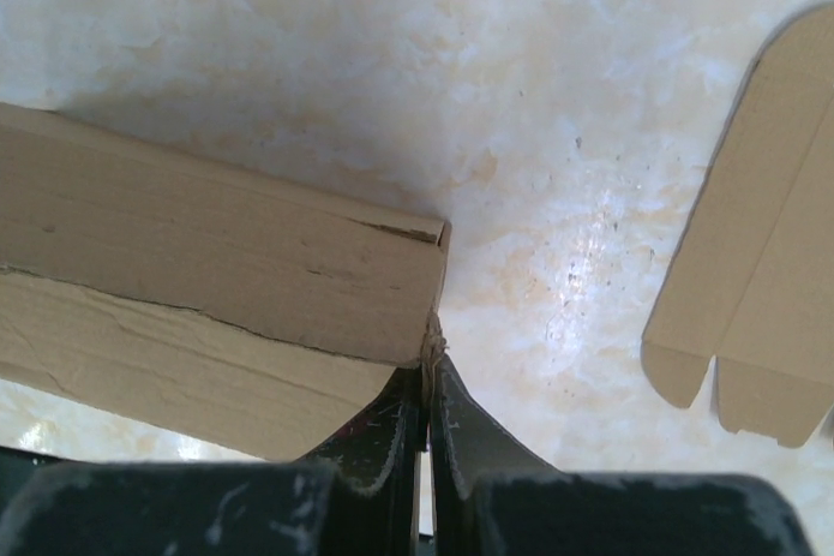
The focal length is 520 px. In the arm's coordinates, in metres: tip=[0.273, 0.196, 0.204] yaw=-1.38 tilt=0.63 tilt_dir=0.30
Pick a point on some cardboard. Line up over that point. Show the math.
Cardboard: at (805, 296)
Going straight down, the gripper lands at: (453, 249)
Error right in the image ≈ 0.224 m
Error up in the image ≈ -0.025 m
Image right, in the arm's axes = (cos(yaw), sin(yaw)) = (cos(-1.38), sin(-1.38)) = (0.190, -0.982)
Image up, in the arm's axes = (-sin(yaw), cos(yaw)) = (0.982, 0.190)
Move = error right × image right + error up × image up = 0.224 × (0.190, -0.982) + (-0.025) × (0.982, 0.190) = (0.018, -0.225) m
New position = tip + move = (0.273, 0.196) + (0.018, -0.225) = (0.291, -0.029) m
Length of the move = √(0.018² + (-0.225)²) = 0.226 m
Lined up before moving (within 0.02 m)? 0.226 ≥ 0.02, so no
